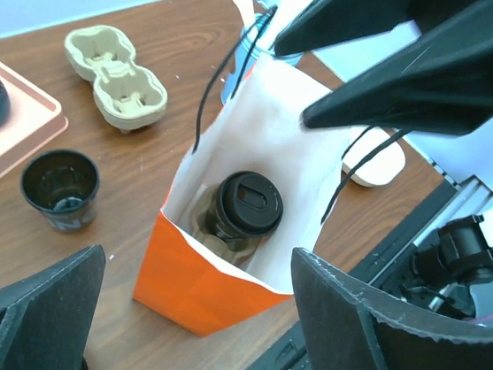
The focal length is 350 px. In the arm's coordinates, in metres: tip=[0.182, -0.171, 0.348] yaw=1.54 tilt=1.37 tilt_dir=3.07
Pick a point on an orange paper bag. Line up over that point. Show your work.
Orange paper bag: pixel (188, 284)
Where the gripper would land: (152, 347)
Offset right in the image ≈ 0.021 m
Offset up in the image ≈ 0.035 m
Image right, in the arm's axes = (cos(yaw), sin(yaw)) = (cos(1.54), sin(1.54)) = (0.031, 1.000)
Image up, in the arm's axes = (-sin(yaw), cos(yaw)) = (-1.000, 0.031)
Move = offset right × image right + offset up × image up = 0.021 × (0.031, 1.000) + 0.035 × (-1.000, 0.031) = (-0.034, 0.022) m
Target = tip + move = (0.182, -0.171) + (-0.034, 0.022) = (0.148, -0.149) m
Distance to move = √((-0.034)² + 0.022²) = 0.040 m
Lined up to begin with (within 0.02 m)? 0.040 ≥ 0.02, so no
